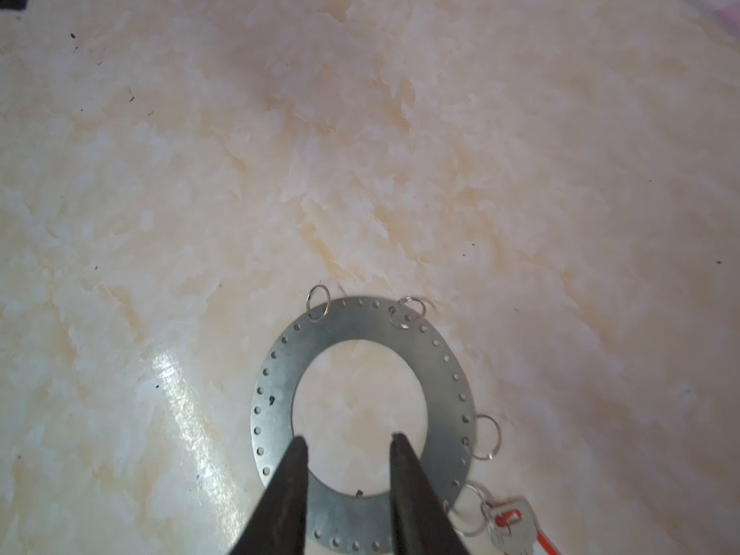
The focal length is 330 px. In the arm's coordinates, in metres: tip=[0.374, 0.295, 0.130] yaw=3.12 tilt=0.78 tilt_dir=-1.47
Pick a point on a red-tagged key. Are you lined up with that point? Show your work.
Red-tagged key: at (512, 526)
Spot straight below the gripper: (366, 409)
Error right in the picture: about 0.082 m
Error up in the picture: about -0.057 m
Picture right, in the arm's axes = (cos(yaw), sin(yaw)) = (cos(3.12), sin(3.12)) = (-1.000, 0.022)
Picture up, in the arm's axes = (-sin(yaw), cos(yaw)) = (-0.022, -1.000)
Move = error right * picture right + error up * picture up = 0.082 * (-1.000, 0.022) + (-0.057) * (-0.022, -1.000) = (-0.081, 0.059) m
New position = tip + move = (0.374, 0.295) + (-0.081, 0.059) = (0.293, 0.354) m
Length of the move = sqrt((-0.081)^2 + 0.059^2) = 0.100 m
Lined up (within 0.02 m)? 0.100 >= 0.02, so no
